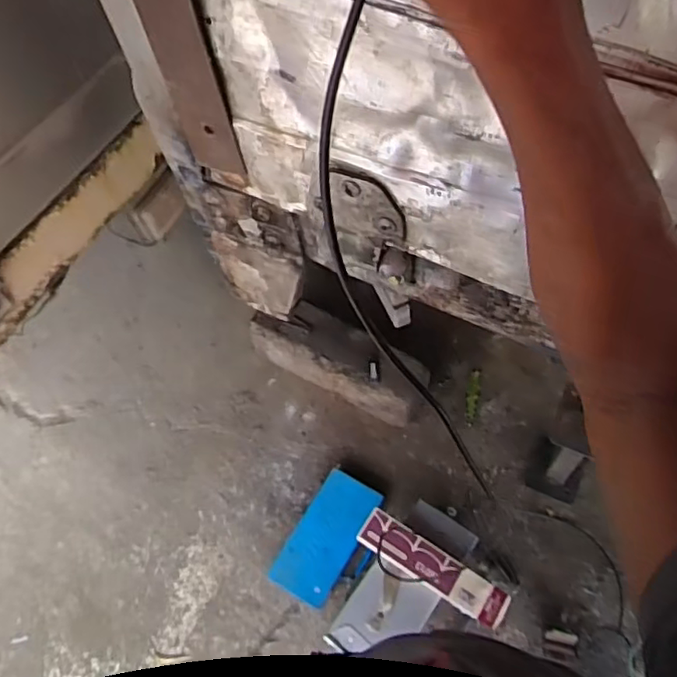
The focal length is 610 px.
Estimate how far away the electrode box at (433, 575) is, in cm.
131.6
